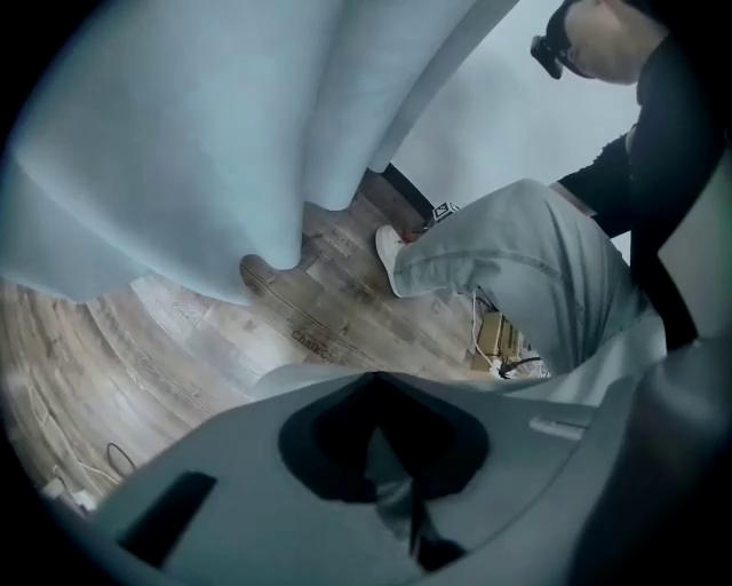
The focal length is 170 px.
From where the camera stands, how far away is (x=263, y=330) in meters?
0.527

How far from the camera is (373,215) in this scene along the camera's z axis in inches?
29.64

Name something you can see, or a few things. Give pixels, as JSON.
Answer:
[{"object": "hanging pale blue cloth", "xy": [228, 136]}]

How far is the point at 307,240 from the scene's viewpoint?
0.618 m

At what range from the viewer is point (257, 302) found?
0.529 meters

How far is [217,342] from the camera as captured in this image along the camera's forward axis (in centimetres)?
46.0

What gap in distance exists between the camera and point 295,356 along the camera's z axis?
55.8 centimetres

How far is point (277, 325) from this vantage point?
1.794 ft

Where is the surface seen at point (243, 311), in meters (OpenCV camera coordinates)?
(-0.421, 0.071, 0.506)

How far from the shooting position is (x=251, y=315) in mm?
516

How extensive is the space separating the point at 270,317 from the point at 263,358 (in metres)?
0.145

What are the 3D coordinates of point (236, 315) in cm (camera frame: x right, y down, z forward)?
(-44.3, 8.2, 49.5)

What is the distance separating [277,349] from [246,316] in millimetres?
154
